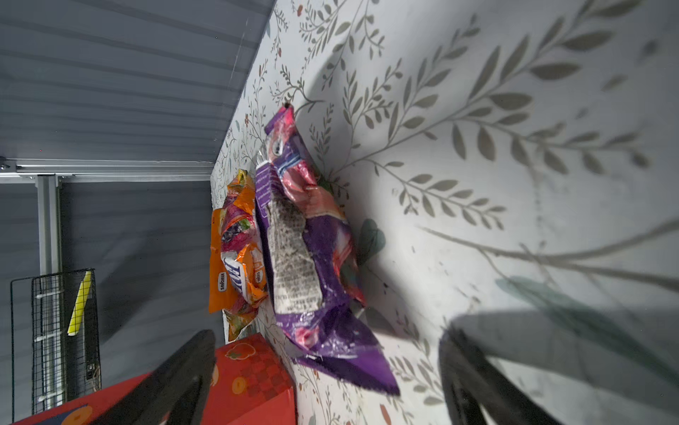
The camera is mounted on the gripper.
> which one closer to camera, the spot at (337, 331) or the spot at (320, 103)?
The spot at (337, 331), by the look of it.
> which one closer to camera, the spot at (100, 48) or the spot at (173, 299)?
The spot at (100, 48), by the look of it.
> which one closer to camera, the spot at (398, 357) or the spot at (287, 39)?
The spot at (398, 357), by the look of it.
